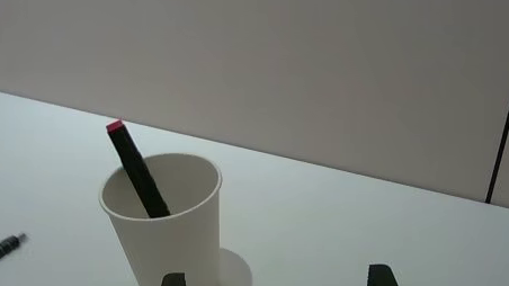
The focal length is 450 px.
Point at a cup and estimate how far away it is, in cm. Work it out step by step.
Pixel: (181, 241)
Edge pixels: (116, 232), (219, 235)
Size in pixels = √((219 − 116)² + (235 − 232)²) = 103 px
Actual size ≈ 7.6 cm
Distance = focal length × actual size / size in pixels = 450 × 7.6 / 103 = 33.2 cm
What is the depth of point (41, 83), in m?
0.717
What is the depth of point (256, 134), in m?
0.571
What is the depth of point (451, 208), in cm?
46.7
